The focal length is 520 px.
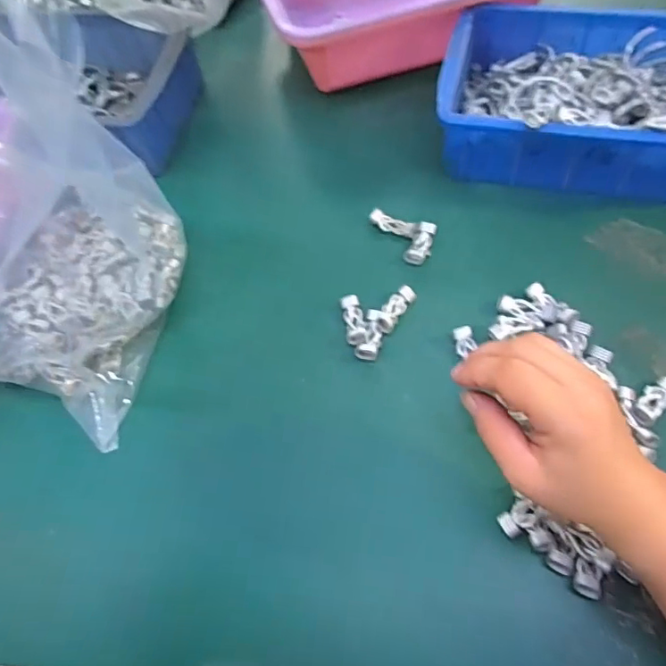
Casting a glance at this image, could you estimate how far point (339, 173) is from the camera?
20.64 inches

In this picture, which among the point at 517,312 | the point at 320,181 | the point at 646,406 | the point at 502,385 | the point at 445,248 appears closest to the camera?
the point at 502,385

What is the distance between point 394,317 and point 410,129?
0.792 ft

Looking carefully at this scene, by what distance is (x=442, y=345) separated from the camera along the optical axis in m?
0.394

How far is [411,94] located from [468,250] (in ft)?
0.769

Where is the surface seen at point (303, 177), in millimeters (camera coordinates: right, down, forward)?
(-28, -156, 529)

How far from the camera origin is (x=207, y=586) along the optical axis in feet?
1.173

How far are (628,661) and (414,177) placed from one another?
417 mm

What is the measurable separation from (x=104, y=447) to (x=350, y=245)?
25.8 centimetres

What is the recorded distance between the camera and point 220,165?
0.545 metres

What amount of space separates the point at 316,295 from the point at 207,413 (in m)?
0.130

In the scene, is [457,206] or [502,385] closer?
[502,385]

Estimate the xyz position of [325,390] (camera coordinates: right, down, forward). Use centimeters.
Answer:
(-0.5, 4.6, 40.3)

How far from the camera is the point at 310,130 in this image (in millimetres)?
575

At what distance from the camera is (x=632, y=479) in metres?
0.246

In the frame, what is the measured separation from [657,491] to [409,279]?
244mm

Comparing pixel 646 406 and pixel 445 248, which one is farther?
pixel 445 248

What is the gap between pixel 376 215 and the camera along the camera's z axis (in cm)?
46.7

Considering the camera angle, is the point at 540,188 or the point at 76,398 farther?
the point at 540,188

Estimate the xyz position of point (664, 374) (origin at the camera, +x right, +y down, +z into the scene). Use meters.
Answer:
(0.245, 0.031, 0.363)

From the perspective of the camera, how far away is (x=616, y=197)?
0.446 meters

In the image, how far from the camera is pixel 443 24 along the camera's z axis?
531 millimetres

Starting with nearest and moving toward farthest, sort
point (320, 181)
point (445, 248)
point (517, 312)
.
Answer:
point (517, 312) < point (445, 248) < point (320, 181)
